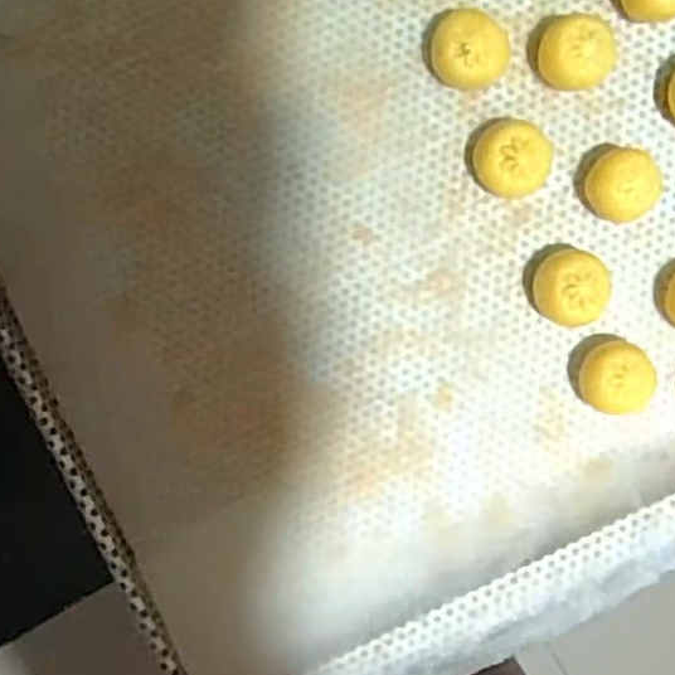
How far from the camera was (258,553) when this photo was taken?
1.114 feet

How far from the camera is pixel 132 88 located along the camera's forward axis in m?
0.321

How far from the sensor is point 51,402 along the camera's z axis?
328 millimetres

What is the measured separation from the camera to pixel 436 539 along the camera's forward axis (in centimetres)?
34.2

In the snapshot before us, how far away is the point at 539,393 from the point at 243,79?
0.169 m

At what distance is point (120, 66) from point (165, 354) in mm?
111

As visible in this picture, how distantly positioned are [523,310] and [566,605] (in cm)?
11.5

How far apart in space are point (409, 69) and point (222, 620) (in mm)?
225

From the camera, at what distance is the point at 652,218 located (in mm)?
337

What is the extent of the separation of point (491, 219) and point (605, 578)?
5.74 inches

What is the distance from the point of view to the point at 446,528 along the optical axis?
13.50 inches

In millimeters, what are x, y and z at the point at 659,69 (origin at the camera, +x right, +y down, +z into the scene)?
(128, -106, 330)

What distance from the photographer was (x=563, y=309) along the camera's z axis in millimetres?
318

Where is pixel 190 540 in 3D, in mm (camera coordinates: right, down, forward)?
(-56, 78, 335)

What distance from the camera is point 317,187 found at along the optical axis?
32.8cm

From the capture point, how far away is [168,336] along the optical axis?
331 millimetres

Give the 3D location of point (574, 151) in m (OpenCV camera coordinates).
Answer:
(0.094, -0.074, 0.332)

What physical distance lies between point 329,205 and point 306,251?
0.020 m
